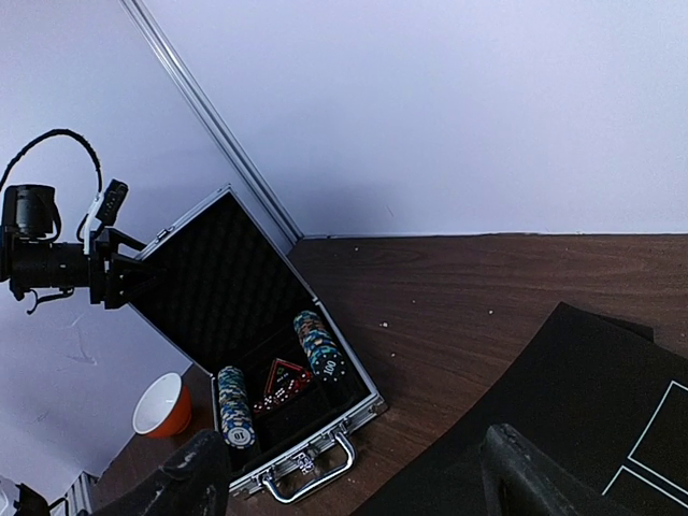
**How much further away from here is the spot at pixel (x=428, y=278) than the spot at pixel (x=514, y=456), in centimetres? Leave out the unit.**
41.6

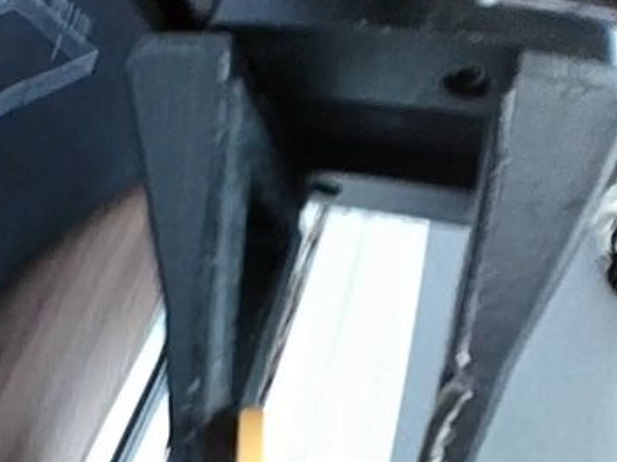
**How much further away from here is the spot at pixel (x=81, y=436) than the spot at pixel (x=614, y=113), in centimetres? Leave out the unit.**
12.9

